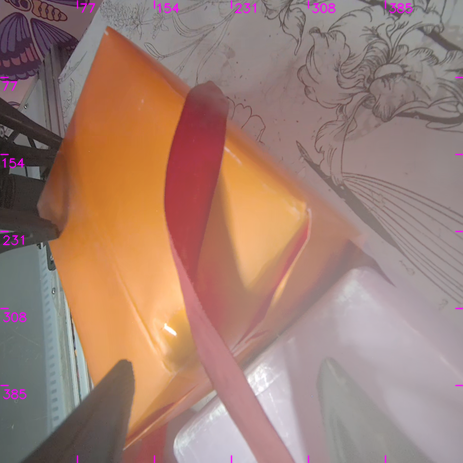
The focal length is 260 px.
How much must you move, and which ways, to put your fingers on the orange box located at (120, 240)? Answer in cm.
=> left by 5.3 centimetres, up by 2.3 centimetres, forward by 5.1 centimetres
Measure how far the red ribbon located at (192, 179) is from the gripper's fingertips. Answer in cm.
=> approximately 6.9 centimetres
